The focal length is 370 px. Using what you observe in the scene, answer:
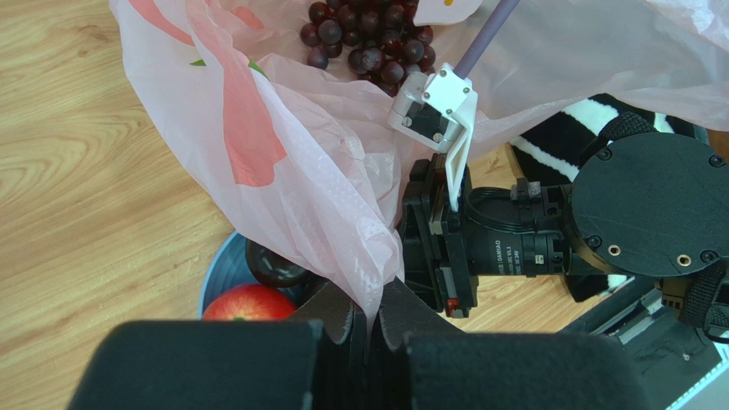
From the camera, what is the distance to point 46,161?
0.998 ft

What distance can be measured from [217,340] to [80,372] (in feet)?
1.226

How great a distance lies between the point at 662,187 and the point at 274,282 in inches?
9.95

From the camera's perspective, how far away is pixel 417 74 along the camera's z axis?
0.200 meters

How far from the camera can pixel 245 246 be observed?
308mm

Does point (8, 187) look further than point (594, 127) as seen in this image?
No

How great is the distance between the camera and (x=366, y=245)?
0.347 ft

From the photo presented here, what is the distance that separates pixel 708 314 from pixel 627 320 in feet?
1.013

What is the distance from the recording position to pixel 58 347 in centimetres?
30.0

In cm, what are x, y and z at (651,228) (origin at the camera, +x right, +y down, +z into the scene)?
(11.5, 0.8, 14.9)

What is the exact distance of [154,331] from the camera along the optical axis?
0.108 ft

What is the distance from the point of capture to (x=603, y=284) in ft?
1.263

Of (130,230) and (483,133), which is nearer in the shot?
(483,133)

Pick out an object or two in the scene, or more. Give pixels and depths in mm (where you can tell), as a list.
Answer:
- dark fruit (272, 266): 290 mm
- plastic bag (282, 171)

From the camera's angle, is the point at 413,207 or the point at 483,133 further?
the point at 483,133

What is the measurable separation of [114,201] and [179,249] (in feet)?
0.220

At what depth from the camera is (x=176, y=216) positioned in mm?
326

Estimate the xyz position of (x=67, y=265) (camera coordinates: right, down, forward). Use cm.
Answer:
(-25.1, 4.8, 30.4)
